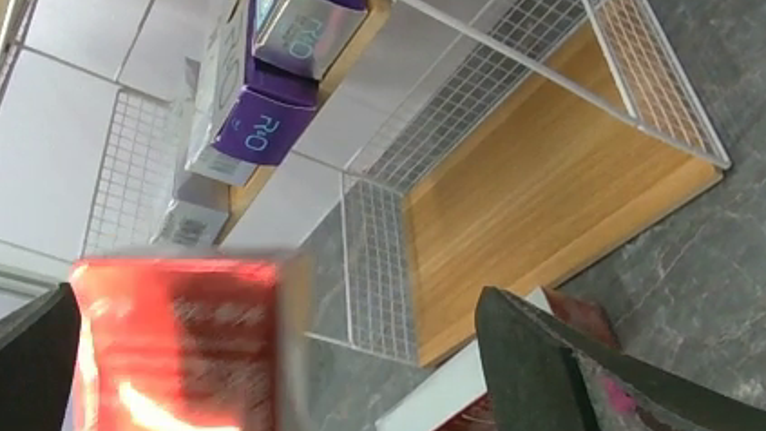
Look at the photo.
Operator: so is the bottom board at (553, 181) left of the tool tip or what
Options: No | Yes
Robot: No
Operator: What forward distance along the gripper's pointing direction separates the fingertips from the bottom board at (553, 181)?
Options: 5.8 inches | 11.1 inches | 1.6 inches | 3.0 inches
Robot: 11.1 inches
